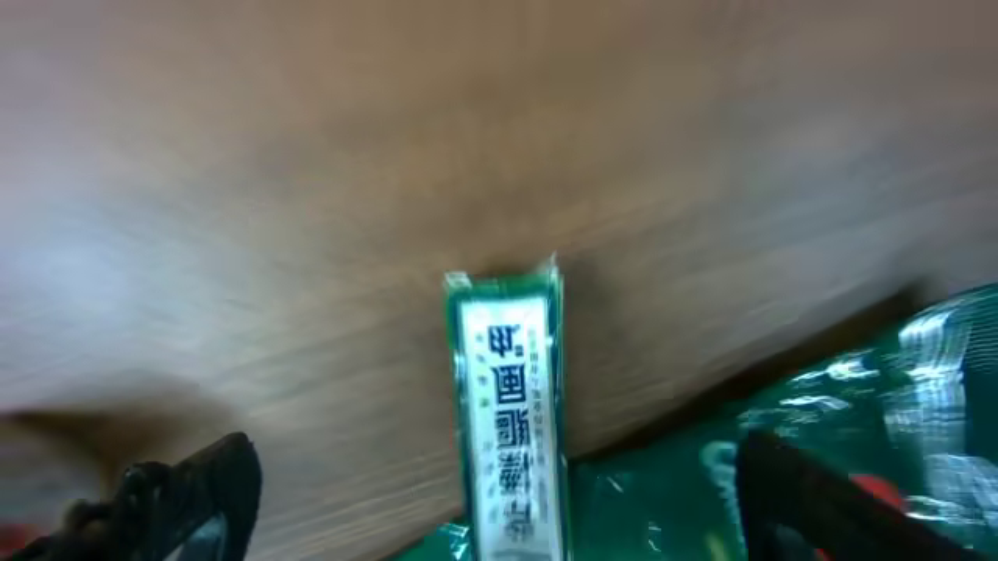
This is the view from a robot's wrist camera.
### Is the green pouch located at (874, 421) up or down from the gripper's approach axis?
Down.

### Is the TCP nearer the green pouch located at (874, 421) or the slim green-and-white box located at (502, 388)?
The slim green-and-white box.

